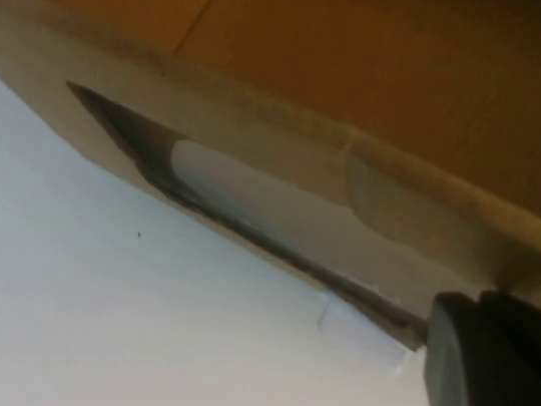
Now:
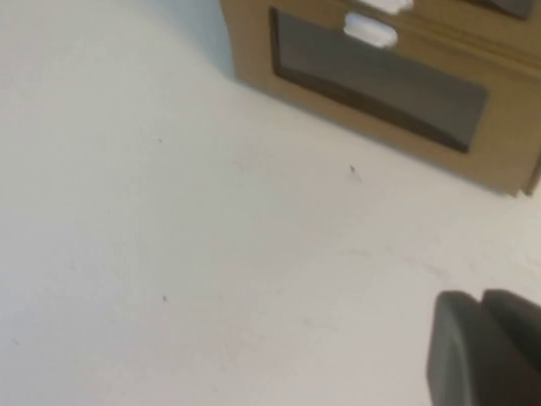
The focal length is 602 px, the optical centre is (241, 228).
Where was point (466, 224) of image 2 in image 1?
out of view
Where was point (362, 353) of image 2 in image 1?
out of view
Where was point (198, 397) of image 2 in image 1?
out of view
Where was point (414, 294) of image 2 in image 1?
out of view
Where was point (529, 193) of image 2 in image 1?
out of view
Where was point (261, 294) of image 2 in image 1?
out of view
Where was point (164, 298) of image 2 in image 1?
out of view
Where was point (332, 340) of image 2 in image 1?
out of view
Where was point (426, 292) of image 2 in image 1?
out of view
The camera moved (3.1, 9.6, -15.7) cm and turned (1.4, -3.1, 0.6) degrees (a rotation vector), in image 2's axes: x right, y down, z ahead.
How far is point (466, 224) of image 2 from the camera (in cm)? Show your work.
In image 1: out of view, so can't triangulate
Depth ≈ 48.7 cm
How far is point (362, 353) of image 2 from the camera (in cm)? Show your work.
In image 1: out of view, so can't triangulate
Depth ≈ 45.7 cm
